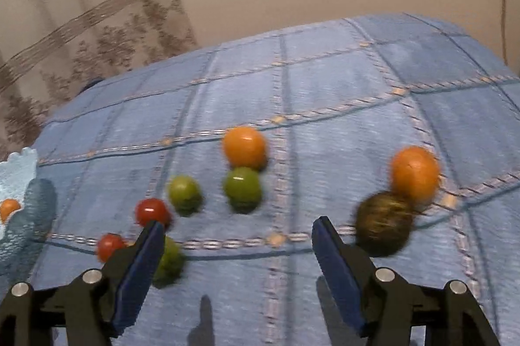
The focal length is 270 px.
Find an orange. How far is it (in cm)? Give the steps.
Pixel: (244, 145)
Opposite edges: (223, 148), (266, 148)
Size in pixels = 266 - 223 = 43 px
Physical size: about 3.6 cm
Distance = focal length * physical size / size in pixels = 270 * 3.6 / 43 = 22.6 cm
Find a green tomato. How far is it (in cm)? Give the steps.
Pixel: (242, 184)
Opposite edges: (225, 193), (261, 186)
Size in pixels = sqrt((261 - 225)^2 + (193 - 186)^2) = 37 px
Physical size: about 2.7 cm
Distance = focal length * physical size / size in pixels = 270 * 2.7 / 37 = 19.7 cm
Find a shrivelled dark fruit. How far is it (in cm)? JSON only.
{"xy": [385, 215], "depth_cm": 13.8}
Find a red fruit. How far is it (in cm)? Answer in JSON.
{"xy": [149, 210], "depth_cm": 20.4}
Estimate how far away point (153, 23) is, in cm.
101.3
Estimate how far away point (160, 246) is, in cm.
10.7
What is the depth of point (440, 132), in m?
0.181
